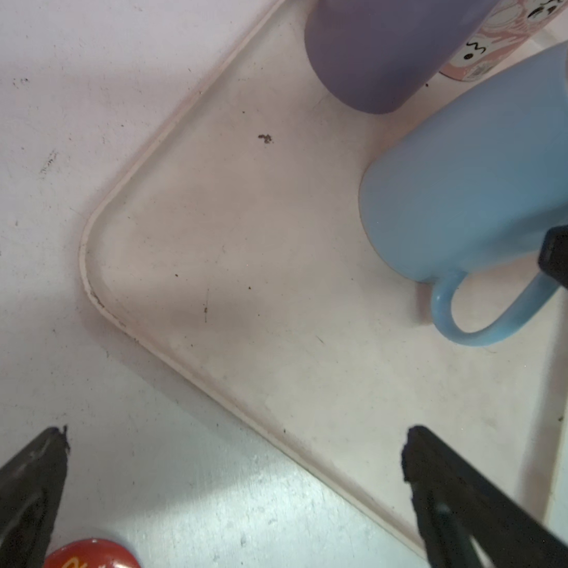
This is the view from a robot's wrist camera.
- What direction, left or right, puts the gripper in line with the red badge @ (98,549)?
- left
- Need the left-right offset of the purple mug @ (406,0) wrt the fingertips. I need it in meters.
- right: 0.087 m
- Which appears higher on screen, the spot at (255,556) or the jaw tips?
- the jaw tips
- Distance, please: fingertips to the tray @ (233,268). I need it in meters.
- 0.096 m
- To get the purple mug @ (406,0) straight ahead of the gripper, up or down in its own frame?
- up
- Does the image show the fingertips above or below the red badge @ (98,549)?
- above
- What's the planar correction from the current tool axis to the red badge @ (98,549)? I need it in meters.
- left: 0.052 m, down: 0.069 m
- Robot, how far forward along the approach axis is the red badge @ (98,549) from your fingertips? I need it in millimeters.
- 11 mm
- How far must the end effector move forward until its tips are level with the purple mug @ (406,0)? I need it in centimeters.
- 14.3 cm
